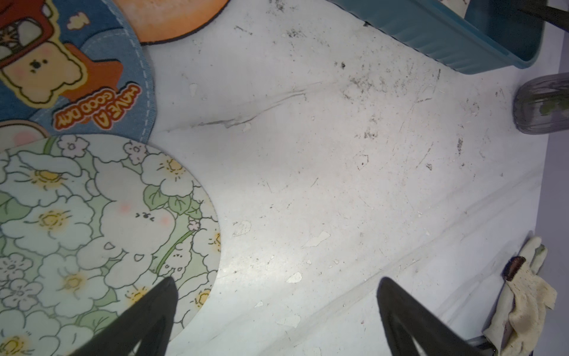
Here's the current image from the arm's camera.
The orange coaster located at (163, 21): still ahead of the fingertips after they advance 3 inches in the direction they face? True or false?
True.
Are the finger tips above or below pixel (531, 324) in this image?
Above.
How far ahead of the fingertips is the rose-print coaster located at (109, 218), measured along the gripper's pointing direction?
Approximately 2.5 inches.
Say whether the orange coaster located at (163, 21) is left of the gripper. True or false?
True.
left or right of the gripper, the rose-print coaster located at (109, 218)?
Left.
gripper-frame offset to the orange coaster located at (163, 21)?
3.7 inches to the left, 4.7 inches up, 5.2 inches forward.
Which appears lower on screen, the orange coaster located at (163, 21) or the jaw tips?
The jaw tips.
